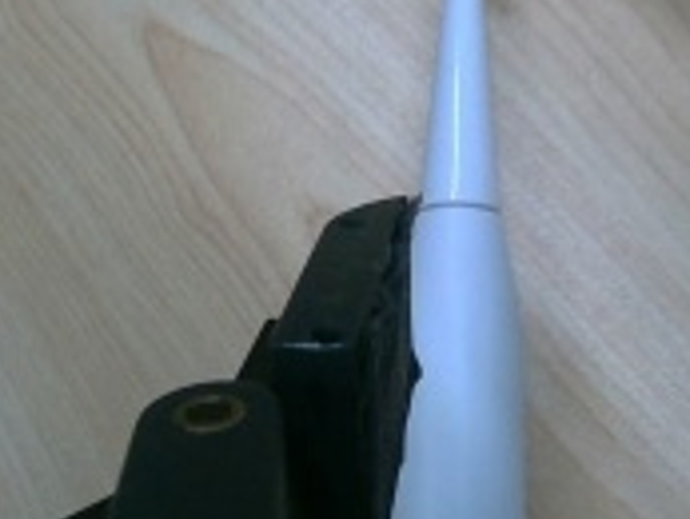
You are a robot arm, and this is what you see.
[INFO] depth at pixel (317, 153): 18.2 cm
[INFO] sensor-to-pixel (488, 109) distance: 17.2 cm
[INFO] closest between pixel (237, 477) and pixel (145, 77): Pixel (237, 477)
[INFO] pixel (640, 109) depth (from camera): 17.2 cm
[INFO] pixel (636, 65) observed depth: 17.4 cm
